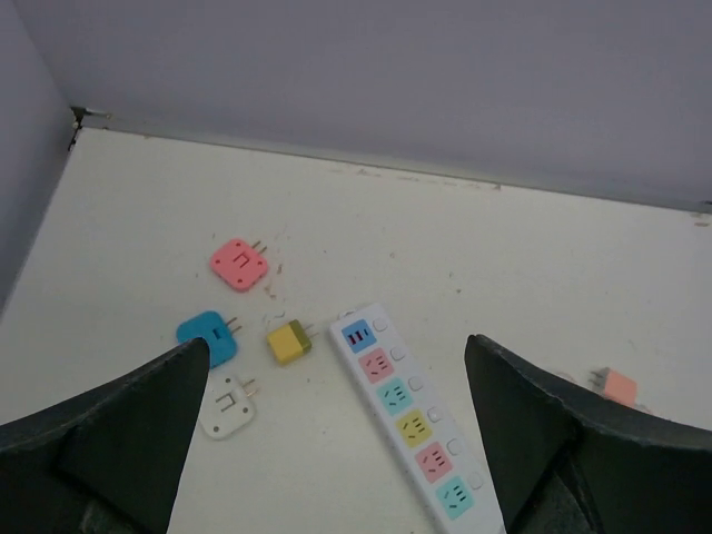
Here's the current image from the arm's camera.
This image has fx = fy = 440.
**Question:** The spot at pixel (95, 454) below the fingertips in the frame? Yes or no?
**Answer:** Yes

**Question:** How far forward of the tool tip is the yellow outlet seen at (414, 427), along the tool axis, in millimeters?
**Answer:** 116 mm

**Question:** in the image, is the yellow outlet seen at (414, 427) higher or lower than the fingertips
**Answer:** Lower

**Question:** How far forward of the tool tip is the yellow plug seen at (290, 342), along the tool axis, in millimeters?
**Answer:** 202 mm

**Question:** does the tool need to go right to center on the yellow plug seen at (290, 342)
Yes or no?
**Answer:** No

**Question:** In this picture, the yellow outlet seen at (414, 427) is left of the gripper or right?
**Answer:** Right

